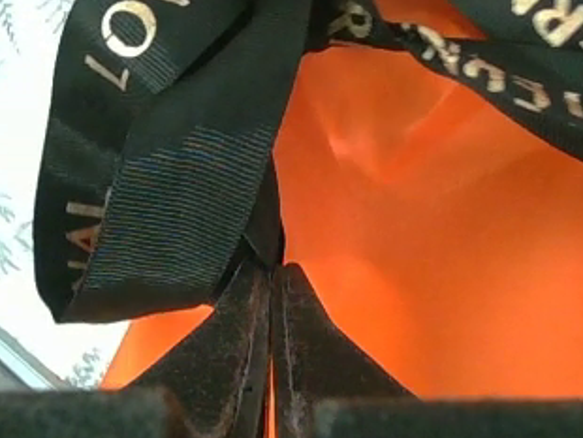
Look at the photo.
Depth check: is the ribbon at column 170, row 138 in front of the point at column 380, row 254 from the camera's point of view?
Yes.

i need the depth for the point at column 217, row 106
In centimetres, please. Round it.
13 cm.

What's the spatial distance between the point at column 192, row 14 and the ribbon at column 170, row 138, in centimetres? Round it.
3 cm.

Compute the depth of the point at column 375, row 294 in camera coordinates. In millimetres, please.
191 mm.

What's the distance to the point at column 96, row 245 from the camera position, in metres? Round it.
0.13 m.

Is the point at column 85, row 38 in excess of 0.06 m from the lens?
Yes.

